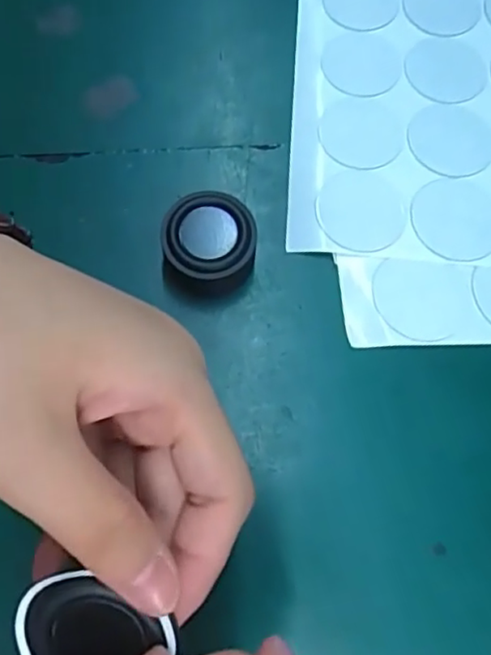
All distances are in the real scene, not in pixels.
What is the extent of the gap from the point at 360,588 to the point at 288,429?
5.8 cm

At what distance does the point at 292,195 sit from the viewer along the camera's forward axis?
282mm

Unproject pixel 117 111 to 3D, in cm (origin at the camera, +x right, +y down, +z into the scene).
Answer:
(-6.4, -10.8, 29.1)

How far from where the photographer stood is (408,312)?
268 mm

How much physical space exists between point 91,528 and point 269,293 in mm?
143

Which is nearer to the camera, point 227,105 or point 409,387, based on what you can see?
point 409,387

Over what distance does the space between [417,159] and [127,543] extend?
0.211 metres

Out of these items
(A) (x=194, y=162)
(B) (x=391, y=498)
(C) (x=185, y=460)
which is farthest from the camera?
(A) (x=194, y=162)

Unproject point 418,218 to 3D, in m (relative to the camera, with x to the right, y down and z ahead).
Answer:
(0.075, -0.049, 0.277)

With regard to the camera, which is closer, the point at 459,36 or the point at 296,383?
the point at 296,383

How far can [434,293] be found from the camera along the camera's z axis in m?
0.270

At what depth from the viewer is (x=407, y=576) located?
0.248m

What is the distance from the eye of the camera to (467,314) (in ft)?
0.878

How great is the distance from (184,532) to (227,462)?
2.2 centimetres

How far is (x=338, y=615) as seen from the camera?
24.5cm

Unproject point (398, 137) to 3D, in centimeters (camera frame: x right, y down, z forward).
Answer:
(7.1, -8.9, 28.6)

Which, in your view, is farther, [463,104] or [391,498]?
[463,104]

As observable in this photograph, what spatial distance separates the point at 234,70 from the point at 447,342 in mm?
164

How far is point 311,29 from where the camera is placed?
0.990ft

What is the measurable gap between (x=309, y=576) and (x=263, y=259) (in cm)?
12.2

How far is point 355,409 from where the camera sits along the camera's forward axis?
0.259 m

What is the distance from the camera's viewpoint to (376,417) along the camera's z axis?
25.8 centimetres

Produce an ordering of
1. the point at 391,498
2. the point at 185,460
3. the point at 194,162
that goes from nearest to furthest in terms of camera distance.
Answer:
the point at 185,460
the point at 391,498
the point at 194,162
